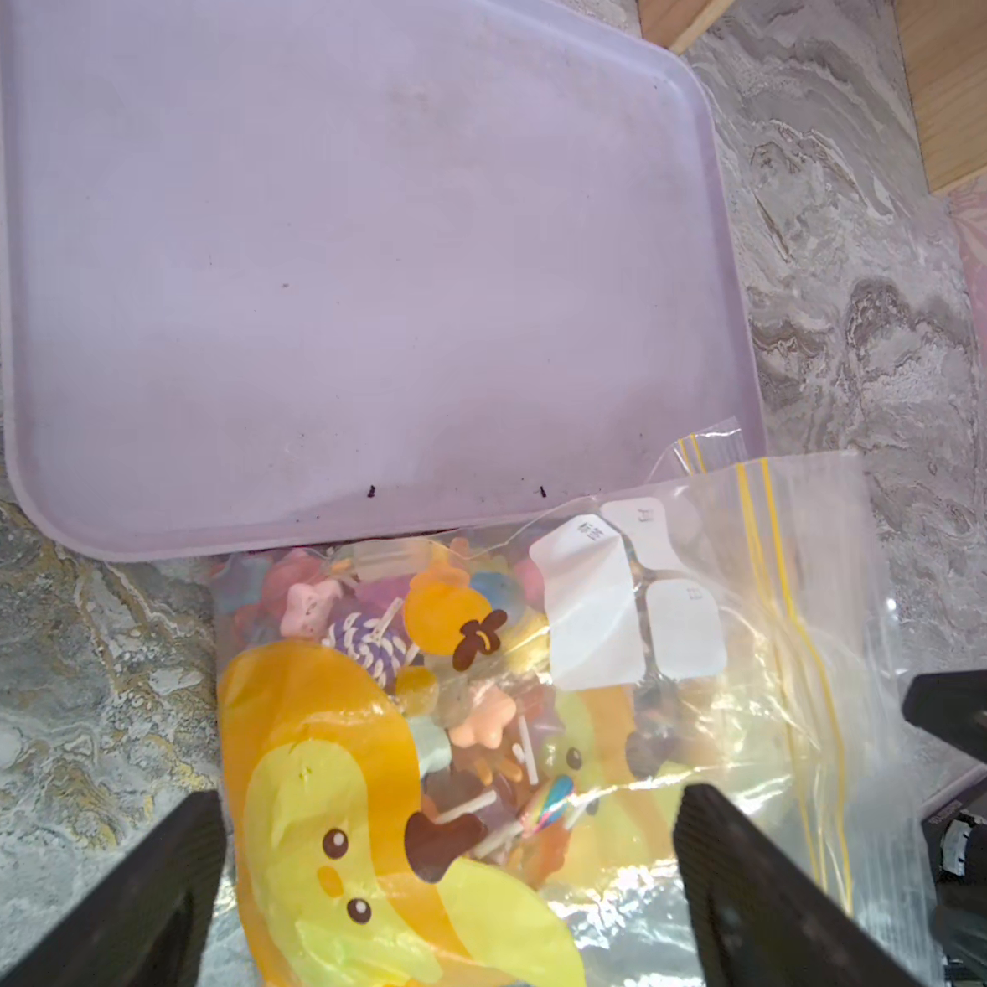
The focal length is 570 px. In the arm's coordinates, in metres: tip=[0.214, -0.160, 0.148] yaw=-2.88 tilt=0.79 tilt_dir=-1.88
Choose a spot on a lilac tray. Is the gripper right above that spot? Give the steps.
Lilac tray: pixel (353, 261)
Going straight down, the gripper lands at: (321, 724)
Error right in the picture ≈ 0.021 m
Error up in the picture ≈ 0.170 m
Picture right, in the arm's axes = (cos(yaw), sin(yaw)) = (cos(-2.88), sin(-2.88)) = (-0.966, -0.259)
Picture up, in the arm's axes = (-sin(yaw), cos(yaw)) = (0.259, -0.966)
Move = error right · picture right + error up · picture up = 0.021 · (-0.966, -0.259) + 0.170 · (0.259, -0.966) = (0.024, -0.170) m
Goal = tip + move = (0.214, -0.160) + (0.024, -0.170) = (0.238, -0.330) m
Distance to move = √(0.024² + (-0.170)²) = 0.172 m
Lined up (within 0.02 m)? 0.172 ≥ 0.02, so no
